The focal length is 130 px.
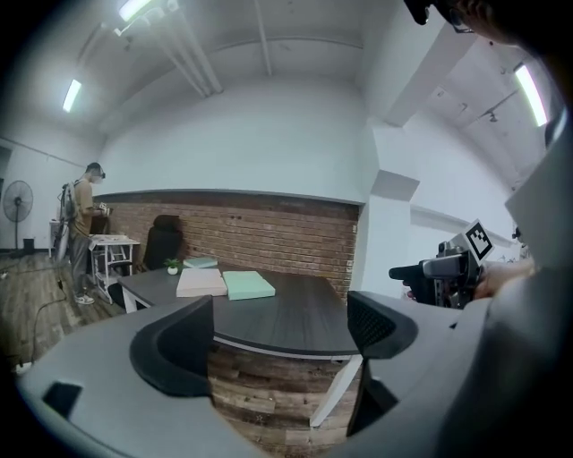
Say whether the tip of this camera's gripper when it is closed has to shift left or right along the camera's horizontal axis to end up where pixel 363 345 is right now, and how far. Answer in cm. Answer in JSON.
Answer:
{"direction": "right", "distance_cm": 5.1}

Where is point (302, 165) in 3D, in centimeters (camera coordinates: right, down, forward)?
(15.8, -54.0, 105.5)

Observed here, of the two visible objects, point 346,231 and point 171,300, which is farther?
point 346,231

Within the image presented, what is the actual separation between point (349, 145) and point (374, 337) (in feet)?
4.603

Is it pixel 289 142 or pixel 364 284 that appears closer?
pixel 364 284

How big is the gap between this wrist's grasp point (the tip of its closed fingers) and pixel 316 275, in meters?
1.121

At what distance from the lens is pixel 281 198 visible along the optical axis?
1197mm

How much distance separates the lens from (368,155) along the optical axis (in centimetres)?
93.2

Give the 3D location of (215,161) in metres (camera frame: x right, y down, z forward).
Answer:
(-0.639, -0.646, 1.119)

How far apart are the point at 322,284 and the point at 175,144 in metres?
2.111

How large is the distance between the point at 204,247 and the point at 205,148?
1010 millimetres

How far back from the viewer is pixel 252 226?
120.4 cm

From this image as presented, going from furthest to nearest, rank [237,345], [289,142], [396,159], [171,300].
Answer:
1. [289,142]
2. [396,159]
3. [171,300]
4. [237,345]

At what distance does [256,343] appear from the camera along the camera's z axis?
344 mm

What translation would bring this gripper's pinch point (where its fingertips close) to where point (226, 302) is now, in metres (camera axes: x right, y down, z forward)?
(-0.270, 0.283, 0.441)

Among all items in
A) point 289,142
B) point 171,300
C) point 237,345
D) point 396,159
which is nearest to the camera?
point 237,345

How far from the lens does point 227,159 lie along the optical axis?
1.109 m

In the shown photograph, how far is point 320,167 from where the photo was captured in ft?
3.428

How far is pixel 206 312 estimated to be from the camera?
0.086 metres

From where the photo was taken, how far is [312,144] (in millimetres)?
1060

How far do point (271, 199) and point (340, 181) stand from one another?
2.023ft

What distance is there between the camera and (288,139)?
1.076m

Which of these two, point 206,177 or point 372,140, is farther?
point 206,177

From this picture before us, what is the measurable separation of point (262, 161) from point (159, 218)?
1.251 meters

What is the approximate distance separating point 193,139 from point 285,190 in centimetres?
120.5

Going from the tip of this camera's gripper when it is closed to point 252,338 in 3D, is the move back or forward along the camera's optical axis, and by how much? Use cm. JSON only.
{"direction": "forward", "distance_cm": 25.0}

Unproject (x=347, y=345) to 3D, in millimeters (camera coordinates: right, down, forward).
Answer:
(211, 380, 336)
